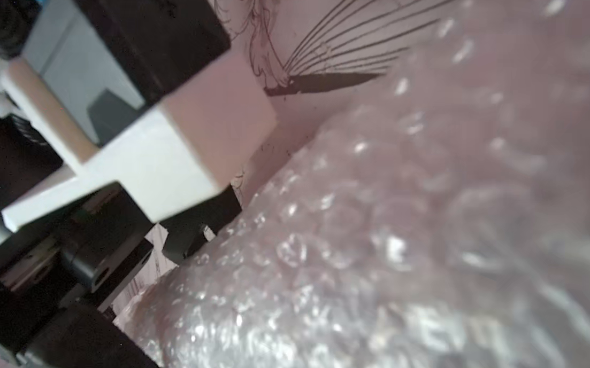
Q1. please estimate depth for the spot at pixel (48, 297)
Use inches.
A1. 4.3

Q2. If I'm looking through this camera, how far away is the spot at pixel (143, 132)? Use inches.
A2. 2.4

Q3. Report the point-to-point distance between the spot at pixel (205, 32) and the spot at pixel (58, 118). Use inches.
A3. 1.3

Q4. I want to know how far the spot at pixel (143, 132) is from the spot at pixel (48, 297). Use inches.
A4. 3.4

